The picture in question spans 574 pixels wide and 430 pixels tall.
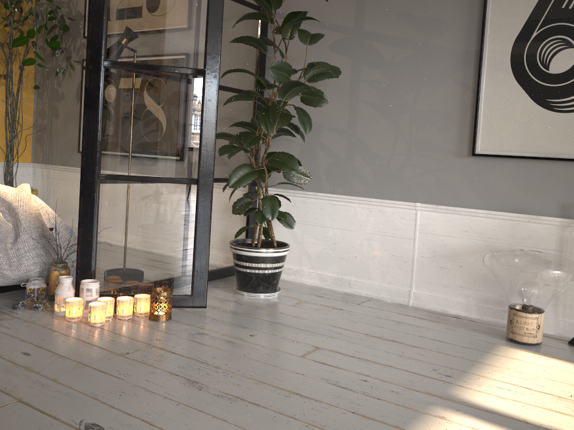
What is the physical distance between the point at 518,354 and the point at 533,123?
1169 millimetres

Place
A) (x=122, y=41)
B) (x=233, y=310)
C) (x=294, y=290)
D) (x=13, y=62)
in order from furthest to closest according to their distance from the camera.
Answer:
(x=13, y=62), (x=294, y=290), (x=233, y=310), (x=122, y=41)

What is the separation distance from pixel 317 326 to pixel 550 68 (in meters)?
1.75

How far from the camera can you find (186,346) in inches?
96.7

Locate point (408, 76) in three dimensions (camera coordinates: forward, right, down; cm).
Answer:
(331, 71, -81)

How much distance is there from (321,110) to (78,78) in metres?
2.52

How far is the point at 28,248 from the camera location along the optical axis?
302 cm

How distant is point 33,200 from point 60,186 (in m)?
2.03

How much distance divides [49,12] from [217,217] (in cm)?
249

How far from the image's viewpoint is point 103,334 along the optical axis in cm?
255

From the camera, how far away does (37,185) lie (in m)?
5.44

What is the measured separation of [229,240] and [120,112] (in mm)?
1257

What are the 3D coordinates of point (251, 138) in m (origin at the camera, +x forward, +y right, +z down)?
(3.21, -0.20, -0.43)

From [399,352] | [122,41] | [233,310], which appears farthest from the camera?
[233,310]

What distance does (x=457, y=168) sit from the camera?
3.18 m

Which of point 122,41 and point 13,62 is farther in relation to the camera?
point 13,62

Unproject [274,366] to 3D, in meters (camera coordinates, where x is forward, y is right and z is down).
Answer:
(2.28, -0.05, 0.59)

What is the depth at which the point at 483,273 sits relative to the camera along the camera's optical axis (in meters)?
3.13

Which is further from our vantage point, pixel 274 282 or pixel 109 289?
pixel 274 282

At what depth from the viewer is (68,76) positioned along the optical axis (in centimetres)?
512

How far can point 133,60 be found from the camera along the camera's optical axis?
111 inches

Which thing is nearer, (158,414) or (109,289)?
(158,414)

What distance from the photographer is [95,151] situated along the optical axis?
2.83 metres
